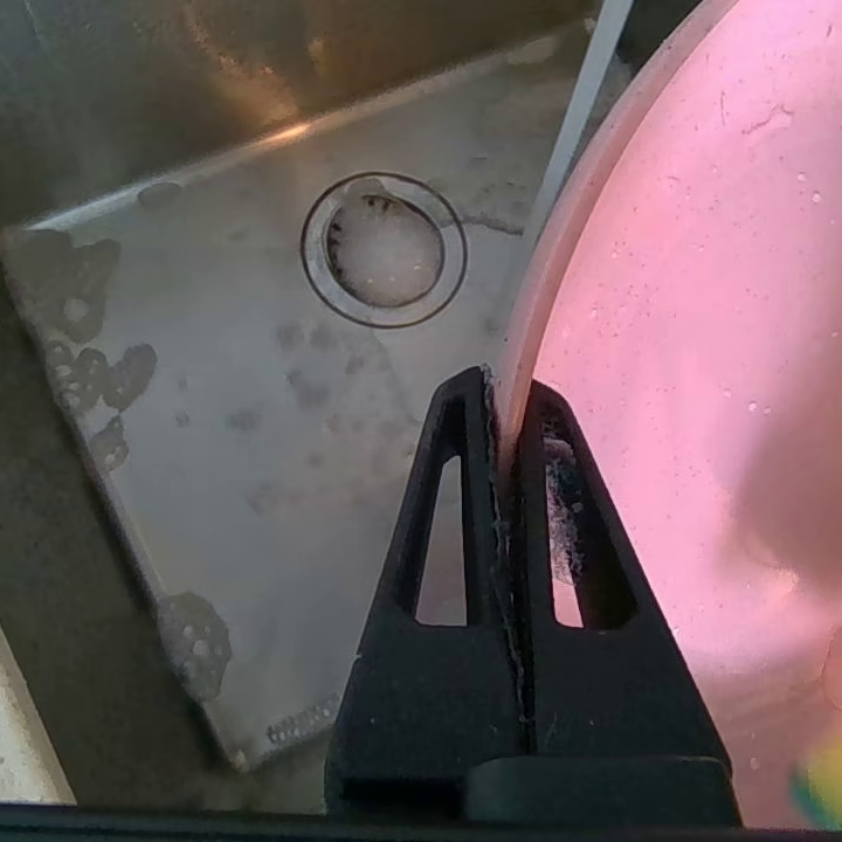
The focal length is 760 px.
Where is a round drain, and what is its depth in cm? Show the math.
Location: (385, 237)
Opposite edges: (302, 250), (466, 250)
Span in the image = 466 - 302 = 164 px
True span ~ 11.7 cm
Distance = focal length * true span / span in the image = 760 * 11.7 / 164 = 54.2 cm
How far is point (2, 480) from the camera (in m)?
0.340
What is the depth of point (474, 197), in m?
0.563
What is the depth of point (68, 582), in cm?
36.0
